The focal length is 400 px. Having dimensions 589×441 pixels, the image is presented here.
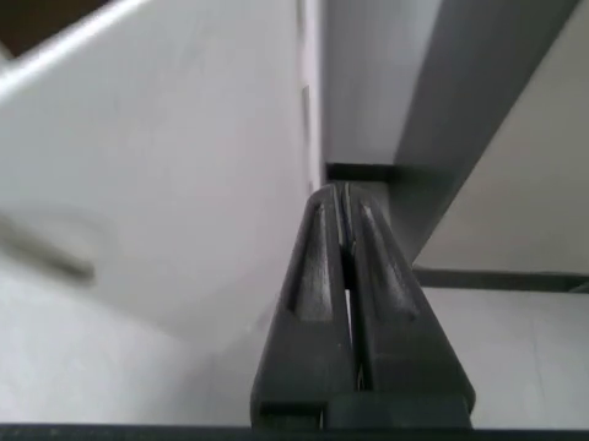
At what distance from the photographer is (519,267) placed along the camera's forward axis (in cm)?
84.0

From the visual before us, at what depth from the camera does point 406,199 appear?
2.827ft

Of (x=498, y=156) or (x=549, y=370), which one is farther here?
(x=549, y=370)

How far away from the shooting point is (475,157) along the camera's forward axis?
1.619 ft

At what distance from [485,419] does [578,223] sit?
21.72 inches

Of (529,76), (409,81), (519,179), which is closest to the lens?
(529,76)

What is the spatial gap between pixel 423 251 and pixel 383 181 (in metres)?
0.419

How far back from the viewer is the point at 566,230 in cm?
67.0

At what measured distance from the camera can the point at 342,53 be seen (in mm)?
759

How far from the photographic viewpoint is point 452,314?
1017mm

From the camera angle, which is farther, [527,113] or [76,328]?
[76,328]

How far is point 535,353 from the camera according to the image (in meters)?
0.984

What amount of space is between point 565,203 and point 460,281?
44.0cm

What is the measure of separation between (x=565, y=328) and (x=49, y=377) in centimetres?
129.2

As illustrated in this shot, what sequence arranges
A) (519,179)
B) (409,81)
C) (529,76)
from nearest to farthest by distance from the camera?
1. (529,76)
2. (519,179)
3. (409,81)

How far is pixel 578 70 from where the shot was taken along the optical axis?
359 mm

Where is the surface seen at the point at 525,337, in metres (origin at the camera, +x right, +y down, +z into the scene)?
(0.586, 0.297, 0.996)

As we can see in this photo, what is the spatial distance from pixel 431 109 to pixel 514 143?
0.830 ft

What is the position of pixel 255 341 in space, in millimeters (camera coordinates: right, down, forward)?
(-95, 300, 1012)

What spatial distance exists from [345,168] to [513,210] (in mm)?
577

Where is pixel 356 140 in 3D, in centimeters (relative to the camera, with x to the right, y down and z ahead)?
(15.6, -20.3, 101.0)

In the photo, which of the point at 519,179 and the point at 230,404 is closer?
the point at 519,179

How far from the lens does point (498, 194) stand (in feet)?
1.860
